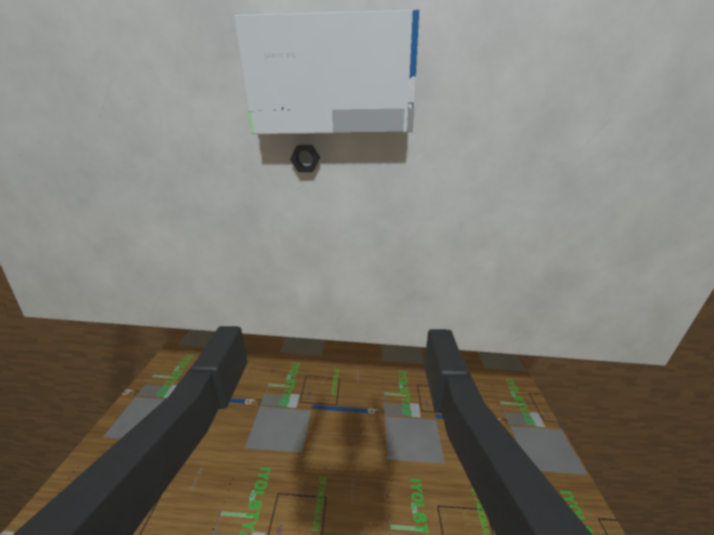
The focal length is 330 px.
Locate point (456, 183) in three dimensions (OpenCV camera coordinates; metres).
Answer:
(0.107, -0.090, 0.353)

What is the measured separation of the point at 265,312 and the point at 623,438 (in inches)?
73.12

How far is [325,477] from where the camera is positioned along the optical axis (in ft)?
1.815

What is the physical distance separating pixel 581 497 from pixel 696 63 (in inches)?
24.67

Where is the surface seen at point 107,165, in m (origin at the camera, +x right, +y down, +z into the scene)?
(-0.271, -0.111, 0.358)

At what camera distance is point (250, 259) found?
1.317ft

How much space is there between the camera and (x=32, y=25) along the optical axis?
0.304 m

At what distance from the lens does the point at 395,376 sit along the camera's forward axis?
0.770 meters

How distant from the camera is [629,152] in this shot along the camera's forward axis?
333 millimetres

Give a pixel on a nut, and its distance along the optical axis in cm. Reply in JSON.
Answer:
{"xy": [297, 160], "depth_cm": 33.8}

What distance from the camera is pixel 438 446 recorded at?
618 mm

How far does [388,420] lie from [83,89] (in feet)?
2.219

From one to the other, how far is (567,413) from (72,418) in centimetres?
229.7

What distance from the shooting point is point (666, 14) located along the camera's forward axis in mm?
284

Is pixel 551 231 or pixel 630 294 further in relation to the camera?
pixel 630 294

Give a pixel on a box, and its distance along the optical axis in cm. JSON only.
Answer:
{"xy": [329, 70], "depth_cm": 27.7}

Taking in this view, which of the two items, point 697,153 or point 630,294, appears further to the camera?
point 630,294

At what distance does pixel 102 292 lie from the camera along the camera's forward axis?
43.1 cm
